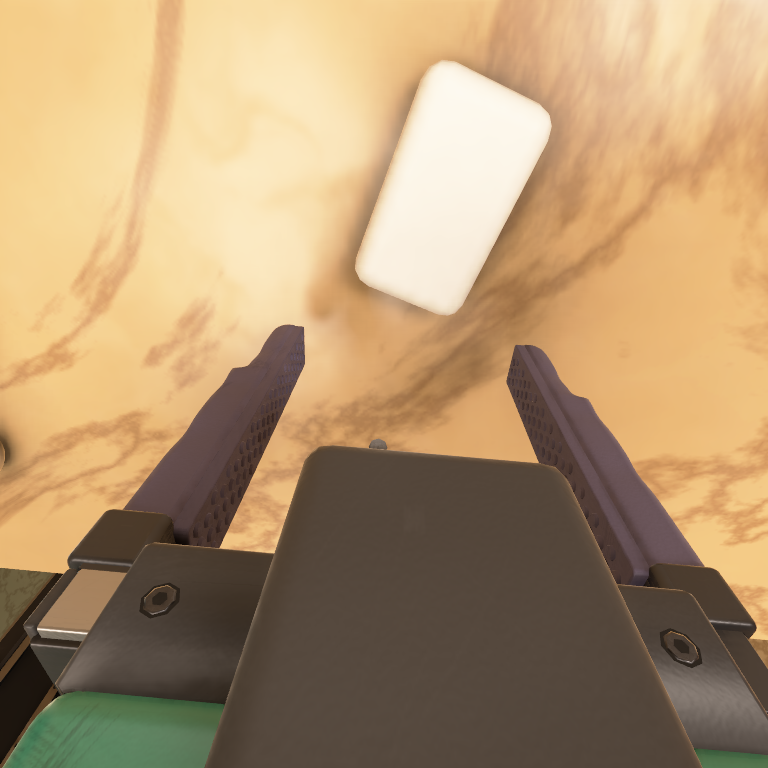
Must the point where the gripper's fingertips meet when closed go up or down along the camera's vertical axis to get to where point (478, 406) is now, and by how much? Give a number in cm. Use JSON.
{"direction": "down", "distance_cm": 2.3}

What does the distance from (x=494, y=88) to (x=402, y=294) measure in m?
0.069

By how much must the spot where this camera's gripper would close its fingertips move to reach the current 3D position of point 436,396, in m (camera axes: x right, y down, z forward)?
(0.016, 0.018, 0.037)

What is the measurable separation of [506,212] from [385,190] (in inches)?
1.64

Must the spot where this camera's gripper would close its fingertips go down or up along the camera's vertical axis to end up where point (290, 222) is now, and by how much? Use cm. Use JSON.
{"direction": "up", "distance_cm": 5.2}

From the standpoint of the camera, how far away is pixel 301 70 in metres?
0.144

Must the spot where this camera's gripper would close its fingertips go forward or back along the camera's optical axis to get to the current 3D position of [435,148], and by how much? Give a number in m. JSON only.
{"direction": "back", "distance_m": 0.034}

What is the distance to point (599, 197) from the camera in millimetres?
158

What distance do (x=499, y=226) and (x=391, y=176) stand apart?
1.59 inches

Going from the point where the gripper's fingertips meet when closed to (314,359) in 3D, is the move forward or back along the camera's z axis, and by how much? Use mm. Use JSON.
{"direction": "forward", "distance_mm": 30}

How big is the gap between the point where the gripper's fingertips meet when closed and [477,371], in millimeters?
45

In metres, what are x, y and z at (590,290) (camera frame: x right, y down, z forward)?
(0.085, -0.039, 0.175)

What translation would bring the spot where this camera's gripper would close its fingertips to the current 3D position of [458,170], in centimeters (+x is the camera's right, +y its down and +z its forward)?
(1.5, -5.7, -3.1)

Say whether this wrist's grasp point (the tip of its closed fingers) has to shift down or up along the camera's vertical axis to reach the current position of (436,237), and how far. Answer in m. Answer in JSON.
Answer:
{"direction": "up", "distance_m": 0.039}

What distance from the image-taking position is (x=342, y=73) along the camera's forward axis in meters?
0.143

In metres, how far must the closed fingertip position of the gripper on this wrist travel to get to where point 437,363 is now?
0.032

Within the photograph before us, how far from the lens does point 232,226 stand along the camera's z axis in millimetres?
170

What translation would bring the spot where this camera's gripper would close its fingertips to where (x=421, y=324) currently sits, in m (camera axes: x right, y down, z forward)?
(0.007, -0.014, 0.019)

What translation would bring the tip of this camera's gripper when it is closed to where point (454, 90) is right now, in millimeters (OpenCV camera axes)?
(12, -75, -42)

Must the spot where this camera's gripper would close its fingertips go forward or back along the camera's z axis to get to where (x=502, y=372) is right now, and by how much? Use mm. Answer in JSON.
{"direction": "forward", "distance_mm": 28}
